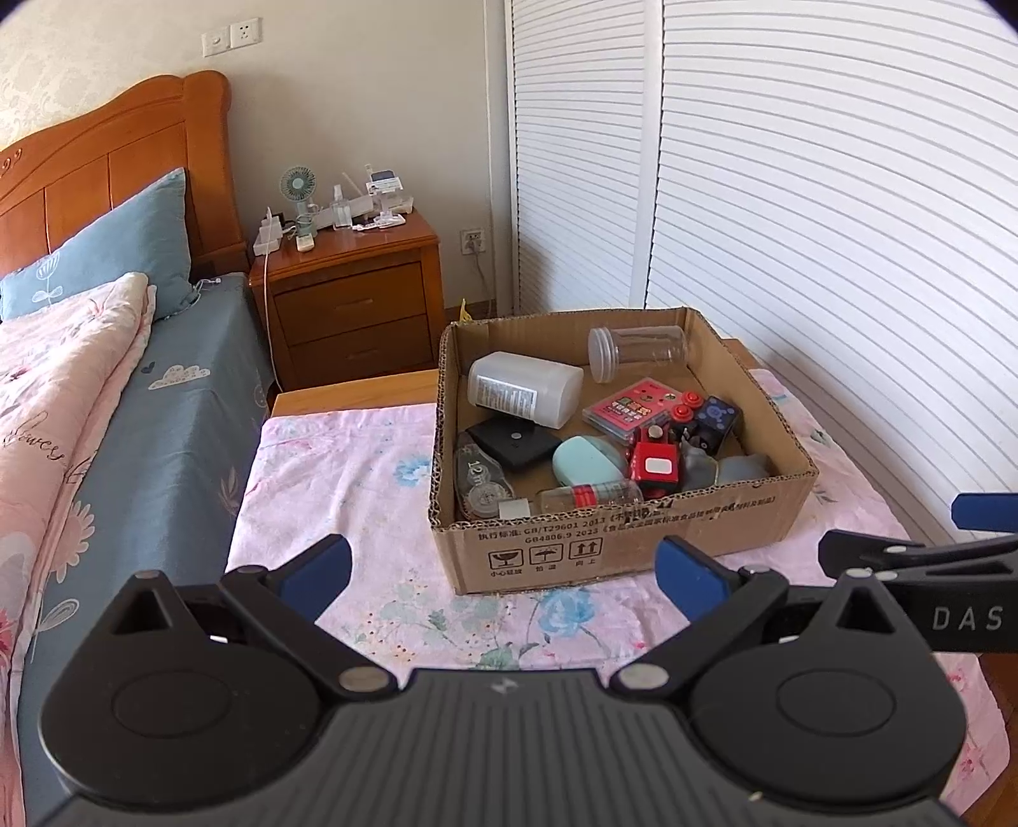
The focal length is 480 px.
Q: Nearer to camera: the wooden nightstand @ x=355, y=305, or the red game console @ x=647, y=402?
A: the red game console
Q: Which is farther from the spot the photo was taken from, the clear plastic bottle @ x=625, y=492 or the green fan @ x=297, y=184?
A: the green fan
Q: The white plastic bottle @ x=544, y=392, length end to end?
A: 3.6 inches
